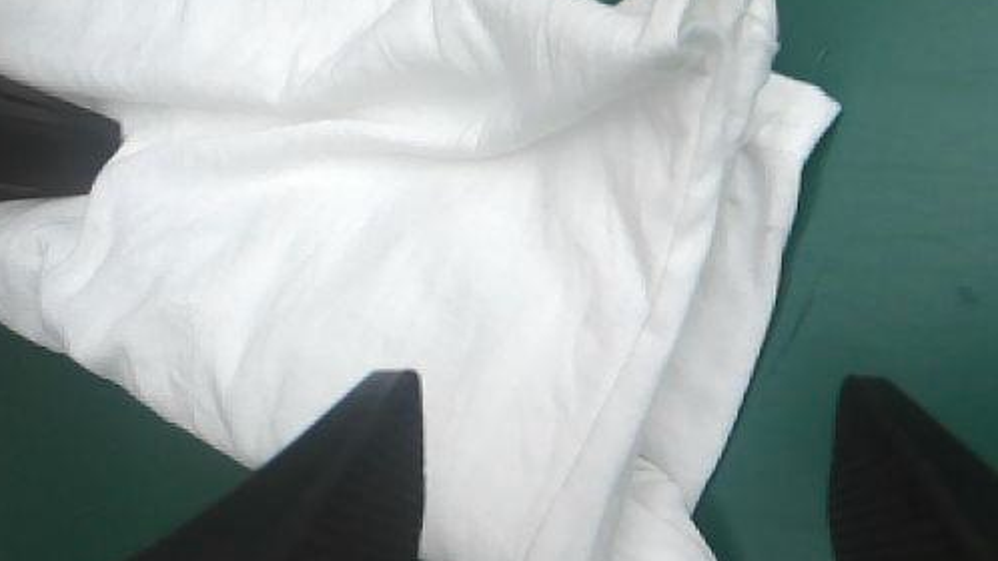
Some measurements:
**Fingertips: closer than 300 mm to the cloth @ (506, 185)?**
yes

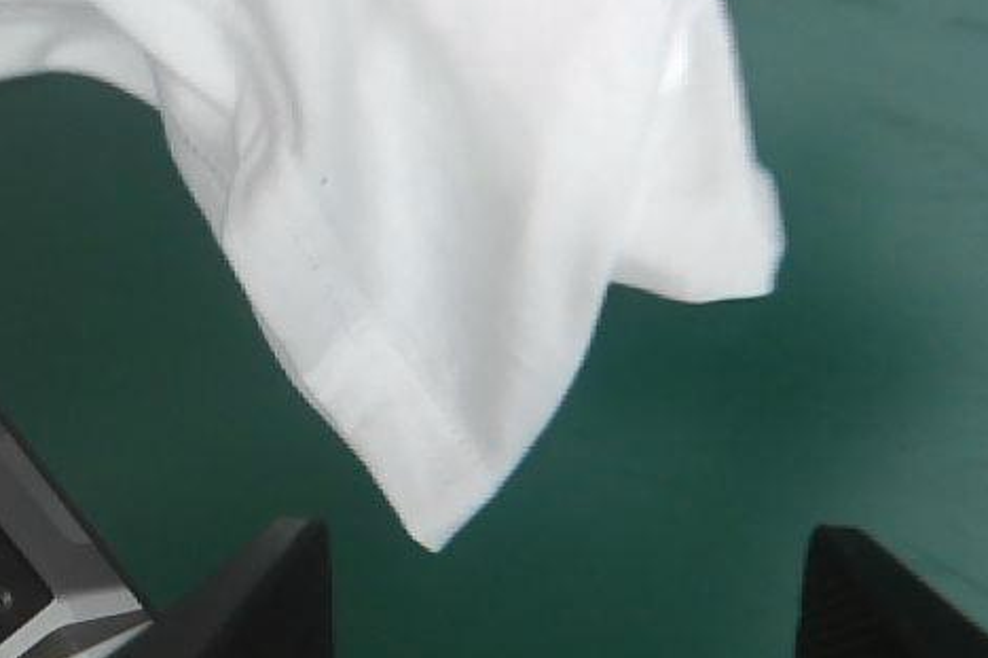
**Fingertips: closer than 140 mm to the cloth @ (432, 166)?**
yes

